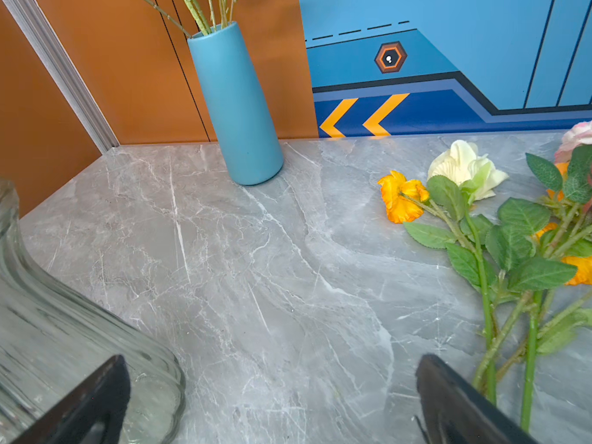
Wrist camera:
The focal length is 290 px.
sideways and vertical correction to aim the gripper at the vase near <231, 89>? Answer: 5.1 centimetres left, 3.7 centimetres up
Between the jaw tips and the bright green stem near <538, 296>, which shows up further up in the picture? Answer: The bright green stem near <538, 296>
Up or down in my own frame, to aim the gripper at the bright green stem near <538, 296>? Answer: Down
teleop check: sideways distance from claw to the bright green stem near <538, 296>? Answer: 21.9 centimetres right
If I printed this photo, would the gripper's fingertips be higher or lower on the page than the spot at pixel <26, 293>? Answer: Lower
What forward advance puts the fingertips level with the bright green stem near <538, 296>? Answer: Approx. 11.5 centimetres
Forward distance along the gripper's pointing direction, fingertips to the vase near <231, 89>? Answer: Approx. 36.2 centimetres
